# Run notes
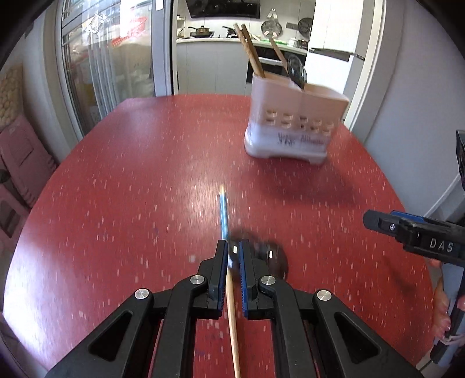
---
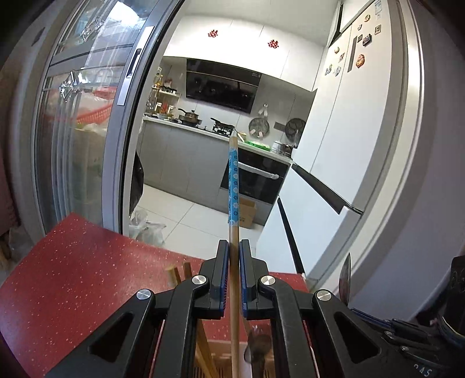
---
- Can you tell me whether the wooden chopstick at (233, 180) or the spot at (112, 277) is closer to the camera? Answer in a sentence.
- Of the spot at (112, 277) and the wooden chopstick at (233, 180), the one nearer the lens is the wooden chopstick at (233, 180).
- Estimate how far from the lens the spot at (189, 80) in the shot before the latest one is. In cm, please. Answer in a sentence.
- The image puts the spot at (189, 80) in the shot before the latest one at a depth of 168.3 centimetres.
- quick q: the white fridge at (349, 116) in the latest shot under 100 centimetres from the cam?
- yes
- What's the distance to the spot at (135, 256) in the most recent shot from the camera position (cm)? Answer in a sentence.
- The spot at (135, 256) in the most recent shot appears at a camera distance of 37.5 centimetres.
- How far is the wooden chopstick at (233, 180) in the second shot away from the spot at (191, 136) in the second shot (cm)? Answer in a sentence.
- The wooden chopstick at (233, 180) in the second shot and the spot at (191, 136) in the second shot are 174.8 centimetres apart.
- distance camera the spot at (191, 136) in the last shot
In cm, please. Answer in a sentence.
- The depth of the spot at (191, 136) in the last shot is 171.6 centimetres.
